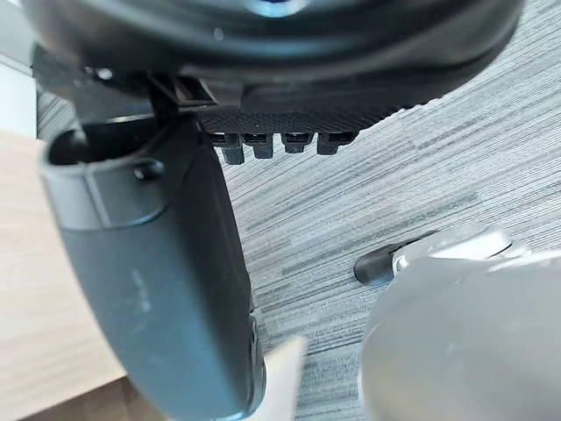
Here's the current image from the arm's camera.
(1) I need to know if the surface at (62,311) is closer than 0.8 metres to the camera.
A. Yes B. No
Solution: A. Yes
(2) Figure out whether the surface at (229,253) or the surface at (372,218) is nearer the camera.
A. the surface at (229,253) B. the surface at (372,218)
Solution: A. the surface at (229,253)
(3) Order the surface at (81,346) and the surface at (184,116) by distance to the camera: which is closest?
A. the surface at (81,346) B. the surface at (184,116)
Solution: B. the surface at (184,116)
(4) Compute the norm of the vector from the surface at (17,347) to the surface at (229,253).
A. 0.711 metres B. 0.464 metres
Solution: B. 0.464 metres
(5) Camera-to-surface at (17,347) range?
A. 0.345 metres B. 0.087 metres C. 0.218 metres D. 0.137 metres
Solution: A. 0.345 metres
